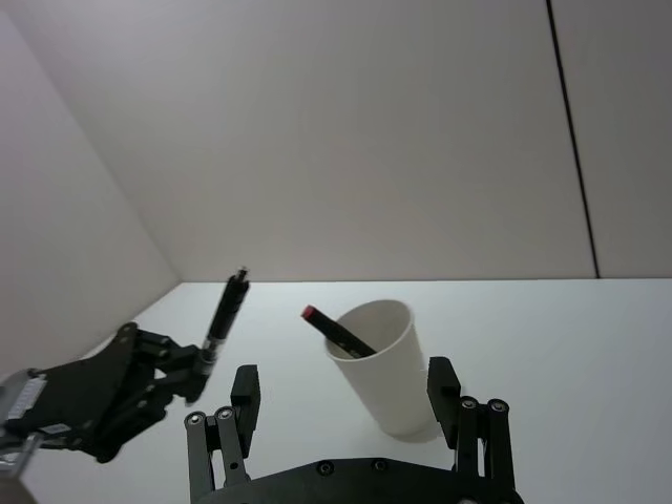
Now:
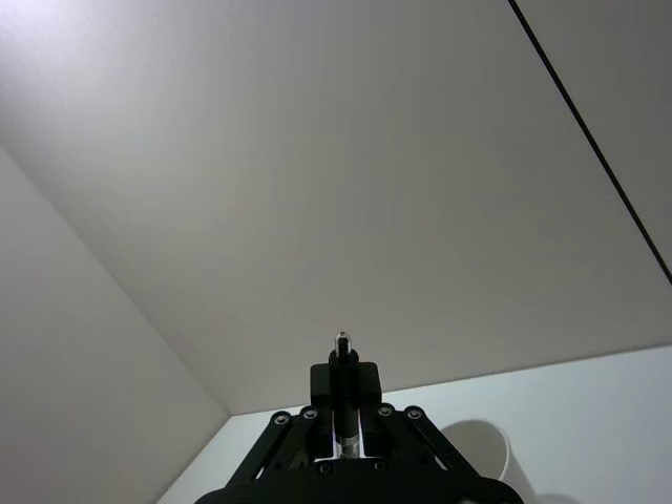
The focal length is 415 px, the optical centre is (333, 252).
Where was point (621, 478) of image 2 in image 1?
[493, 366]
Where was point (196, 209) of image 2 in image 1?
[176, 68]
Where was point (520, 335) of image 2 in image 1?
[453, 249]
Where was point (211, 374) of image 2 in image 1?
[168, 240]
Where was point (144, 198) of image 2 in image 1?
[121, 45]
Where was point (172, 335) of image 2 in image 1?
[135, 196]
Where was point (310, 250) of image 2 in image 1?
[283, 134]
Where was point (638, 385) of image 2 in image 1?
[533, 305]
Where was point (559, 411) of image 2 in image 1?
[466, 315]
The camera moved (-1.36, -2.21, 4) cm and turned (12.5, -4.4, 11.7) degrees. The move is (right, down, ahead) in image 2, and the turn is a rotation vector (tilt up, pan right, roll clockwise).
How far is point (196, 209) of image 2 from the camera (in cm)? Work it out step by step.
In image 1: (176, 68)
Lens distortion: small
With the camera's turn undone = (176, 68) rotated by (-12.5, 4.4, -11.7) degrees = (197, 200)
Parallax in y = 200 - 209 = -9 px, too small to triangulate
Depth ≈ 69.1 cm
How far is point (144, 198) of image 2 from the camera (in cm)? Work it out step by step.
In image 1: (121, 45)
Lens distortion: small
With the camera's turn undone = (121, 45) rotated by (-12.5, 4.4, -11.7) degrees = (147, 191)
Parallax in y = 191 - 198 = -7 px, too small to triangulate
Depth ≈ 74.5 cm
